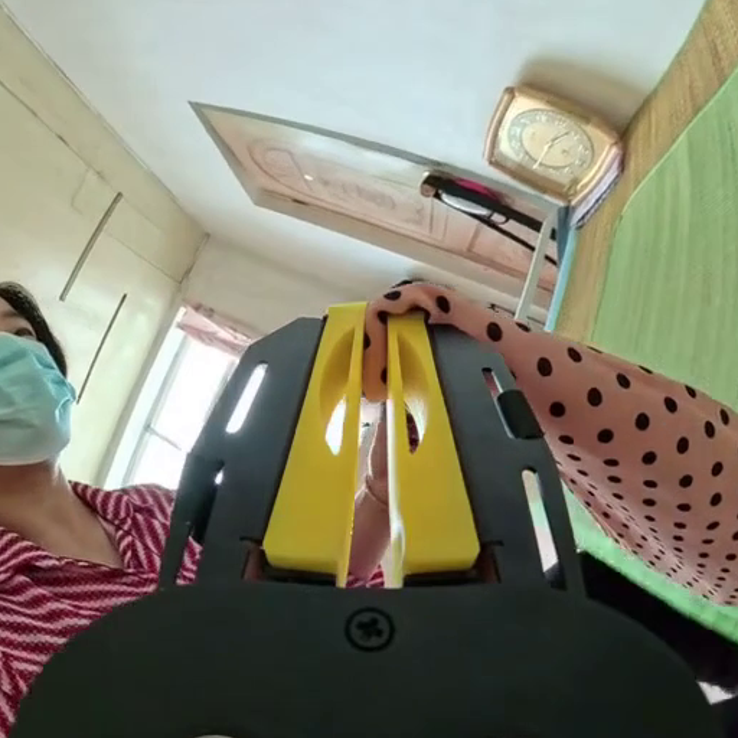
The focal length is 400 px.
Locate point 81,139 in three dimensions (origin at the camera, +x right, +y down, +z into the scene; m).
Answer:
(-1.865, -1.421, 1.919)

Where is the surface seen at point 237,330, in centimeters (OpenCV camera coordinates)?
(-116.3, -32.3, 343.3)

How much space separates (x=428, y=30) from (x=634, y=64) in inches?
22.24

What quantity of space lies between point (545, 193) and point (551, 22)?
0.610 metres

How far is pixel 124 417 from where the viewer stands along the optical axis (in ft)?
11.341

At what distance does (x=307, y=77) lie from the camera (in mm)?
1206

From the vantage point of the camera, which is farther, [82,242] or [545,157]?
[82,242]

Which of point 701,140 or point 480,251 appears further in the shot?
point 480,251

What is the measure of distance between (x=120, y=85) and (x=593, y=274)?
2.382 metres

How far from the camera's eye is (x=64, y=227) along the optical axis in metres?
2.108

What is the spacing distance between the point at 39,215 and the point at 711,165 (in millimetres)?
3050

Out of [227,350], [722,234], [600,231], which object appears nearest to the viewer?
[722,234]

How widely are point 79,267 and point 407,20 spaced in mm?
2685

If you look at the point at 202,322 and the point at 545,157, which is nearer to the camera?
the point at 545,157

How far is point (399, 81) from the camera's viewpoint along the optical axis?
1.093 m

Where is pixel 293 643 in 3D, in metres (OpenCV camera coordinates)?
(-0.010, 0.037, 0.048)

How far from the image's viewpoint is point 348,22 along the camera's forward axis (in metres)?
0.904

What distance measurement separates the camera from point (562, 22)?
0.674 m

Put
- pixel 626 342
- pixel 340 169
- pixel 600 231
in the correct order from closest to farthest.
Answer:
1. pixel 626 342
2. pixel 600 231
3. pixel 340 169

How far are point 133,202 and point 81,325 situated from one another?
102.2 cm

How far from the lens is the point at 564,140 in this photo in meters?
1.005

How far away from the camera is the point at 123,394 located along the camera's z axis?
339.1 centimetres

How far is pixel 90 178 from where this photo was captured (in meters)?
2.129
